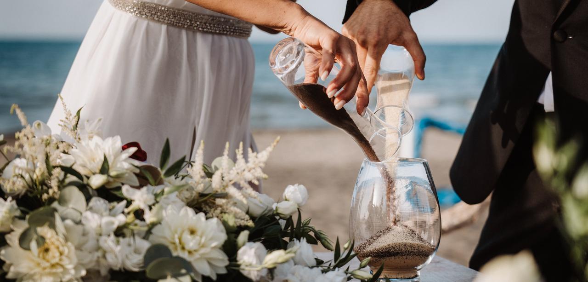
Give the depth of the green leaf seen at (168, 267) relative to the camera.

Approx. 94.2 centimeters.

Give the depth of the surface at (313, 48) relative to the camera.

Approx. 139.0 centimeters.

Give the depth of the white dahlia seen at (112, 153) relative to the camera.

Approx. 103.2 centimeters.

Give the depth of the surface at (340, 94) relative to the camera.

Approx. 131.8 centimeters.

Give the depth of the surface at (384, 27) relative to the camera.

Approx. 150.4 centimeters.

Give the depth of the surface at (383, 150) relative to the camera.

Approx. 142.3 centimeters.

